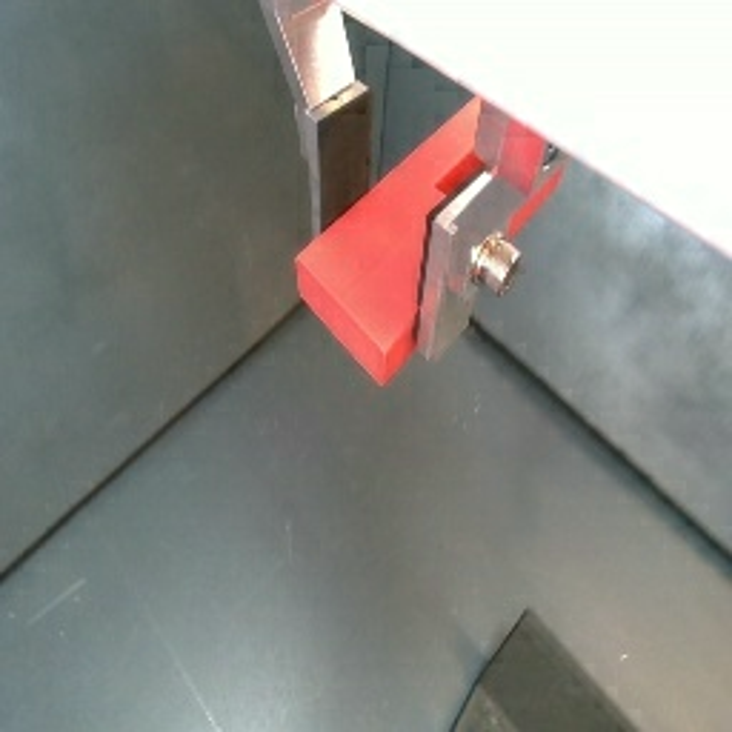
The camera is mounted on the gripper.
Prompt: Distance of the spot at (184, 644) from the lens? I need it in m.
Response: 0.233 meters

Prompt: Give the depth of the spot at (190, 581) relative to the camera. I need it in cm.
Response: 24.6 centimeters

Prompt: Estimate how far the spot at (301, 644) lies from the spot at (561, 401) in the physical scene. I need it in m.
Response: 0.211 meters

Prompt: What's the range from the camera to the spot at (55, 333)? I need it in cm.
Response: 24.0 centimeters

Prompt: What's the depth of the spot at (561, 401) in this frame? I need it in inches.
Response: 12.4 inches

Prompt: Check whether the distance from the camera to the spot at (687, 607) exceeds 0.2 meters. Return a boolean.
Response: true

